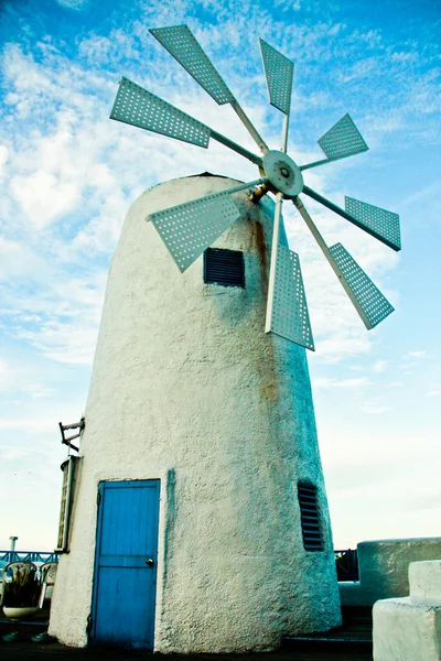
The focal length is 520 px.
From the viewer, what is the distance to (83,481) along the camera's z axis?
709 cm

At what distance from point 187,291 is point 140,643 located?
443cm

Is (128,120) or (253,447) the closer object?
(253,447)

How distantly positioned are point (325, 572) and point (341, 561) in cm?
507

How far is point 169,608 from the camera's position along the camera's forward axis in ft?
18.9

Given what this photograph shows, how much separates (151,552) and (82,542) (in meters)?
1.07

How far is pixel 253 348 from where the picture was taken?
287 inches

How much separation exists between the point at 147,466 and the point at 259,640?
2310mm

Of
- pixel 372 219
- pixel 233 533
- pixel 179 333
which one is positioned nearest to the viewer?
pixel 233 533

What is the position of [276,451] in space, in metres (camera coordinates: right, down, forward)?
(0.72, 1.56, 6.75)

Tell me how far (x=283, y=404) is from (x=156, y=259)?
9.43 ft

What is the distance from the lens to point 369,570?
7723 mm

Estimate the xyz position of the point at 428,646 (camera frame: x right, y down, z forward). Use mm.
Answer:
(1226, 1863, 3078)

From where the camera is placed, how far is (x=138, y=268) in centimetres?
799

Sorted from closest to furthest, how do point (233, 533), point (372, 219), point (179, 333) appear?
point (233, 533), point (179, 333), point (372, 219)

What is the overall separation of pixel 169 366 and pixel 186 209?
7.08 ft

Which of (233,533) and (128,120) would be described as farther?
(128,120)

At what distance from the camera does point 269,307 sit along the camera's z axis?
6.93 m

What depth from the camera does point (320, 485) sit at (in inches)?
291

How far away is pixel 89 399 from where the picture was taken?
7902mm

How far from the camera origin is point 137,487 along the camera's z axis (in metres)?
6.45

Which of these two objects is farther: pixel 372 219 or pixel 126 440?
pixel 372 219

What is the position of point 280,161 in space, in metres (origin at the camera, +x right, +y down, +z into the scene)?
(1.02, -2.87, 8.86)
